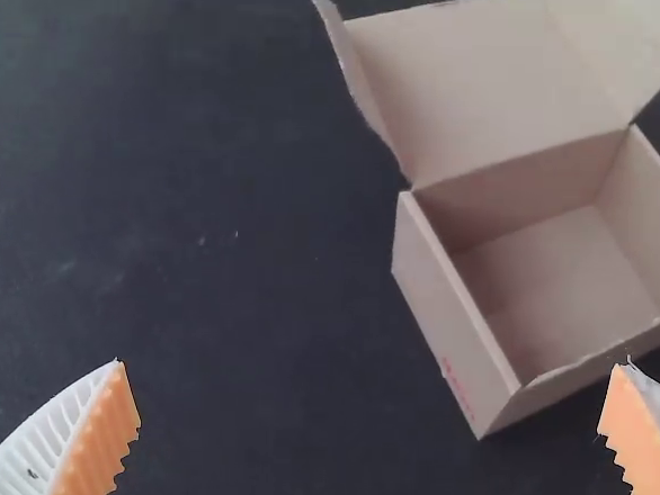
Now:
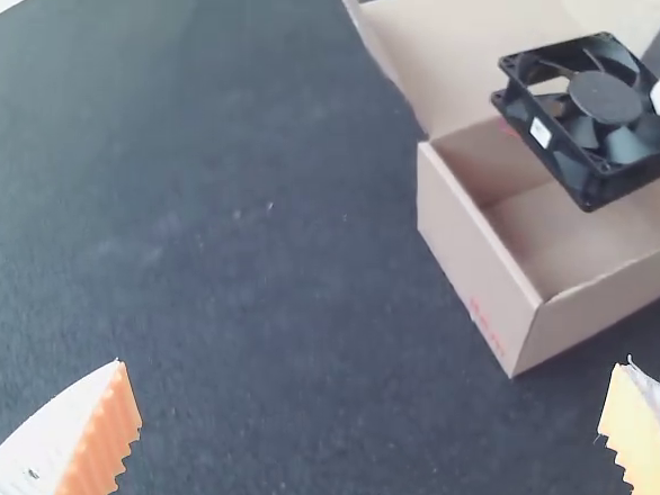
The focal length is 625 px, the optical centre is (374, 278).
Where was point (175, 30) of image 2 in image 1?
[150, 25]
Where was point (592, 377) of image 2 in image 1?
[563, 441]
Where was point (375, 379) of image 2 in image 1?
[338, 434]
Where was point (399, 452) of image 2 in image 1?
out of view
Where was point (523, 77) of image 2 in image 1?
moved
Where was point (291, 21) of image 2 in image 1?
[271, 23]
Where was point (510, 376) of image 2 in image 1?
[479, 438]
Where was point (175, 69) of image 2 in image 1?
[146, 69]
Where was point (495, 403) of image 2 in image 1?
[460, 465]
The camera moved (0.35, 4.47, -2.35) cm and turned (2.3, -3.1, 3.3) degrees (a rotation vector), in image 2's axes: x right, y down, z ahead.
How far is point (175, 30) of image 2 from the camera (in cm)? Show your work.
In image 1: (150, 25)
Lens distortion: too large to triangulate
Estimated depth ≈ 59.1 cm
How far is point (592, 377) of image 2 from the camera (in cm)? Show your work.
In image 1: (563, 441)
Lens distortion: too large to triangulate
Estimated depth ≈ 36.8 cm
